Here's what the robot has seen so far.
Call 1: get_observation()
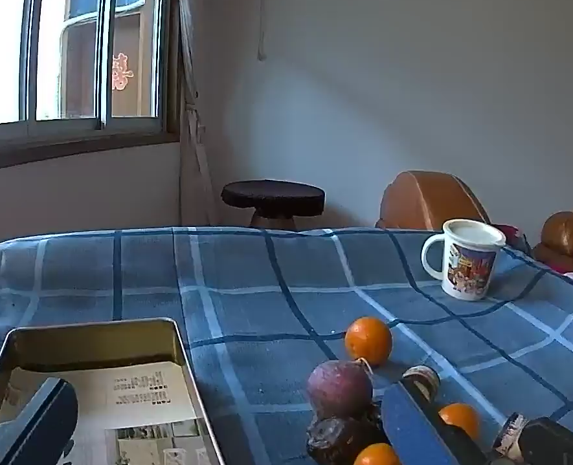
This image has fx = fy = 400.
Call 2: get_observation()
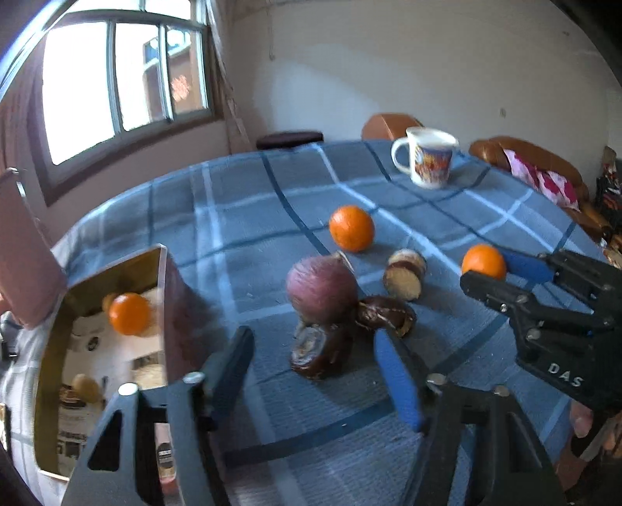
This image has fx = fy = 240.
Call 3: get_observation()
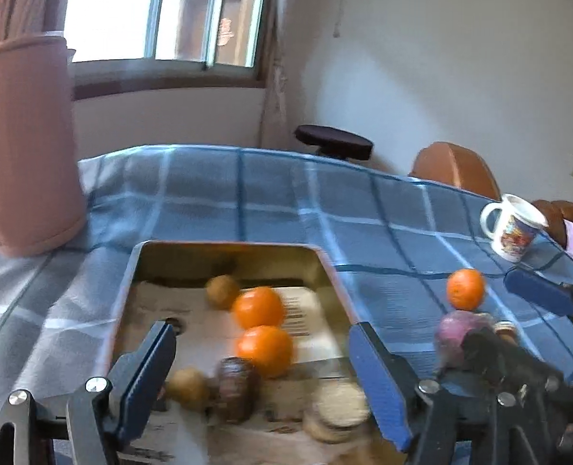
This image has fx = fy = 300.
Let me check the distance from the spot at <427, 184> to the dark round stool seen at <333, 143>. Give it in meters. about 1.677 meters
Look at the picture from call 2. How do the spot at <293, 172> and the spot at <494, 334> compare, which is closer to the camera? the spot at <494, 334>
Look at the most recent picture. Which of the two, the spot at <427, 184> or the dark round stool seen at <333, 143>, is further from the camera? the dark round stool seen at <333, 143>
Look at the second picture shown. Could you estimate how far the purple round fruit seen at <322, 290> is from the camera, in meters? about 0.148 meters
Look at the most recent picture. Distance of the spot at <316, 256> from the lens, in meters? about 0.244 meters
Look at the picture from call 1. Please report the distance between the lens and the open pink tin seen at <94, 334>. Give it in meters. about 0.303 meters
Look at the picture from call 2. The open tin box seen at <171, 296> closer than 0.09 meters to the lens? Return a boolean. false
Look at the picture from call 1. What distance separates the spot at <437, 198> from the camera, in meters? about 1.508 meters
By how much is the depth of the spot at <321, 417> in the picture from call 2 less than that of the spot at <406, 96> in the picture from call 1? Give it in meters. 2.345 meters
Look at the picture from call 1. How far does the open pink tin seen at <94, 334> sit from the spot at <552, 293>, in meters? about 0.585 meters
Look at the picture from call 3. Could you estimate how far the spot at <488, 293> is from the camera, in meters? about 0.311 meters
